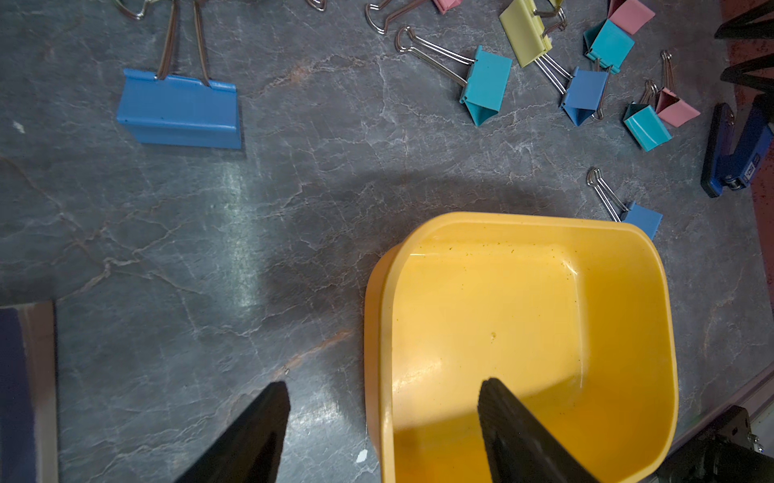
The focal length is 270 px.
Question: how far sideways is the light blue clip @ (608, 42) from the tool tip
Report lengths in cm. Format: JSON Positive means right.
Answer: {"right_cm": 24.6}

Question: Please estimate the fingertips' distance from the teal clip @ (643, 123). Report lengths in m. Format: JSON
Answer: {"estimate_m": 0.410}

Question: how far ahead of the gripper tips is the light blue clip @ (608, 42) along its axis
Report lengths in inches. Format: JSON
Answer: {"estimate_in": 11.5}

